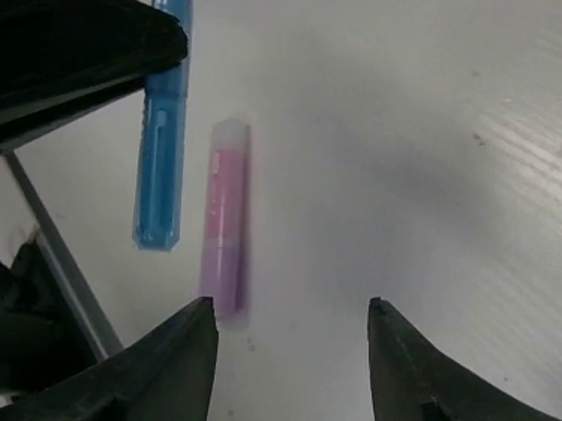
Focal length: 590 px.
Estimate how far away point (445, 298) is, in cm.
25.3
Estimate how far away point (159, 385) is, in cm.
9.6
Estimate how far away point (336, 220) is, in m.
0.297
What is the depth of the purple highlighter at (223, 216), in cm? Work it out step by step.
Physical size ≈ 11.8 cm
Endpoints: (219, 319), (228, 120)
Size in pixels = √((228 − 219)² + (319 − 120)²) = 199 px
Distance = focal length × physical size ÷ size in pixels = 590 × 11.8 ÷ 199 = 35.0 cm
